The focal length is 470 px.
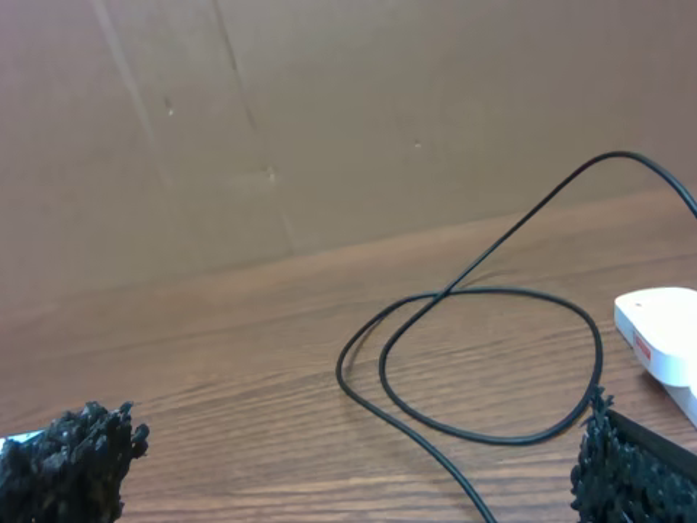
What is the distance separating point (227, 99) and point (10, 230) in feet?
1.269

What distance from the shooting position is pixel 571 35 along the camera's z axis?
20.44 inches

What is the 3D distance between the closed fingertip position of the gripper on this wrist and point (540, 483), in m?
0.233

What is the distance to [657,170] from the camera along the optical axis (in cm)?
30.1

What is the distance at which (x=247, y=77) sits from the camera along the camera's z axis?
1.863 ft

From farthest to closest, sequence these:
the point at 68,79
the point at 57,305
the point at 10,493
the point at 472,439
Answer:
the point at 57,305 → the point at 68,79 → the point at 472,439 → the point at 10,493

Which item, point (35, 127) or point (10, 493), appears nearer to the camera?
point (10, 493)

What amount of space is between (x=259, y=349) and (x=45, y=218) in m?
0.419

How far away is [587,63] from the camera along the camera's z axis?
1.738 ft

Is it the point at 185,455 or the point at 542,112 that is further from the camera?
the point at 542,112

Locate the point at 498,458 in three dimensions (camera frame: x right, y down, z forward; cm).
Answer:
(9.6, 12.5, 29.7)

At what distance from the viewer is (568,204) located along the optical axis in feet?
1.965

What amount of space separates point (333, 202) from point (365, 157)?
0.244ft

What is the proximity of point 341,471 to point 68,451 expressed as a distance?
27.0cm

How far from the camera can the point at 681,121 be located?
548 mm

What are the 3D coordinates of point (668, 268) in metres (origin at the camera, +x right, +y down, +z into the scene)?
(0.295, 0.006, 0.423)

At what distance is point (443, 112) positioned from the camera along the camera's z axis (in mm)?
567

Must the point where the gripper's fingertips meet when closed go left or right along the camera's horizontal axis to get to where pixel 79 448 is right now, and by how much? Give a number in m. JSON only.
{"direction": "left", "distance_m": 0.047}

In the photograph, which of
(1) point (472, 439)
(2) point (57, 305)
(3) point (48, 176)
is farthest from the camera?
(2) point (57, 305)

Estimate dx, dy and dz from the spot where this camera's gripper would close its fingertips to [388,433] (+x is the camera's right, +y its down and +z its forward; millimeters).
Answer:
(27, 89, 244)

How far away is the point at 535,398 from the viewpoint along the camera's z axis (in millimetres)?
333

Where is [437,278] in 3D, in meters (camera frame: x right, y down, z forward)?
(0.098, 0.018, 0.514)

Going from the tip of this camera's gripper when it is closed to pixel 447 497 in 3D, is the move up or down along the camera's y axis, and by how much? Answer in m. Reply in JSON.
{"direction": "down", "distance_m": 0.108}

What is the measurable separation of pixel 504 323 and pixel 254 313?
282 millimetres

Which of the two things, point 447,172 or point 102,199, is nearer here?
point 447,172

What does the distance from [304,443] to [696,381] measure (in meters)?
0.260

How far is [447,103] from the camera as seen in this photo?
56.2 centimetres
